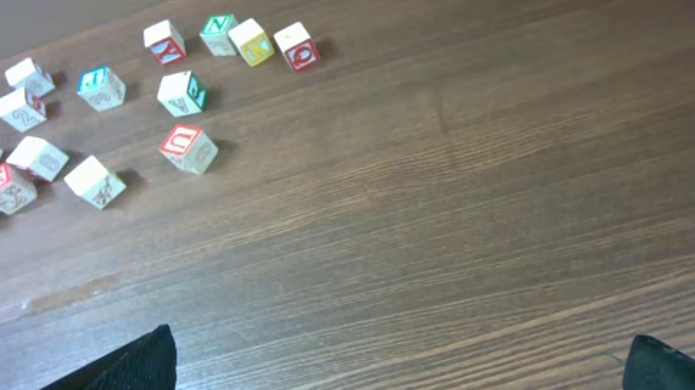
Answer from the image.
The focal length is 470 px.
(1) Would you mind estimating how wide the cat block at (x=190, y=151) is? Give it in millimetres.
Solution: Best guess: 41 millimetres.
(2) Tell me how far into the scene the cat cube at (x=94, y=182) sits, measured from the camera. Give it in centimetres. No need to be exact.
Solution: I'd estimate 40 centimetres.
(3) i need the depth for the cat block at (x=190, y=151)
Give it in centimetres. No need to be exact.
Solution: Roughly 40 centimetres from the viewpoint.
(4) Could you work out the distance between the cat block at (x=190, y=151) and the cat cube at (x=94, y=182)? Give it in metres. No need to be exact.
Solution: Estimated: 0.09 metres.
